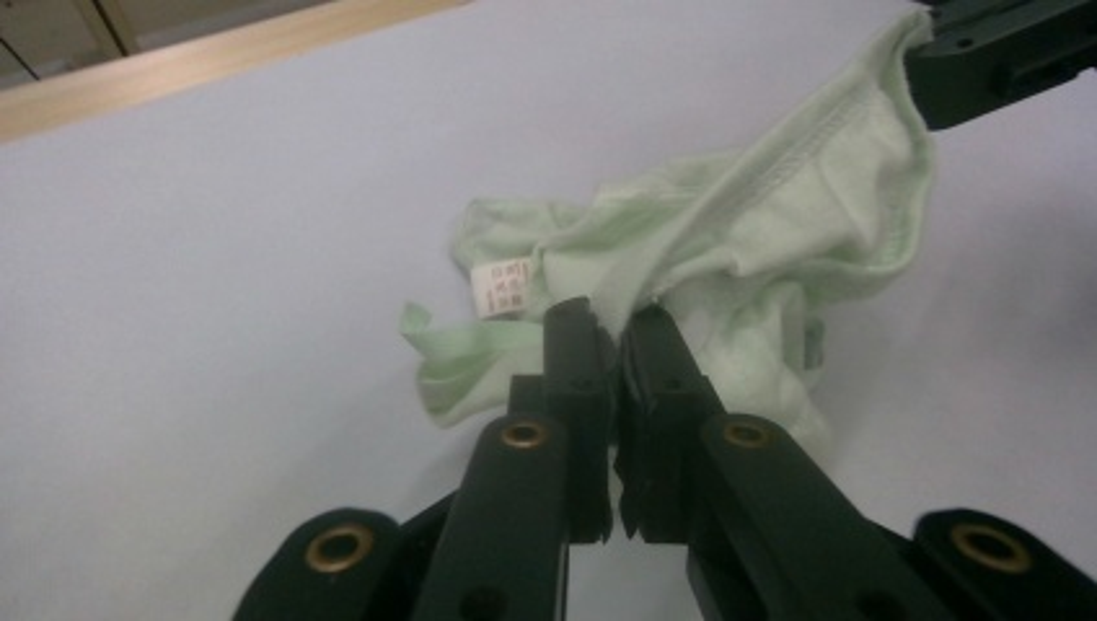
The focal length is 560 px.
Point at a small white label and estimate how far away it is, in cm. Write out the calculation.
Pixel: (500, 278)
Opposite edges: (473, 292), (527, 284)
Size in pixels = sqrt((527 - 473)^2 + (292 - 284)^2) = 55 px
True size ≈ 2.1 cm
Distance from the camera = focal length * true size / size in pixels = 560 * 2.1 / 55 = 21.4 cm
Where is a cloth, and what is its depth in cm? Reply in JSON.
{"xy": [751, 236], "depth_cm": 10.9}
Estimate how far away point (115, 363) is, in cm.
19.1
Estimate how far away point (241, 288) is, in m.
0.215
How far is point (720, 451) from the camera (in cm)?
6.6
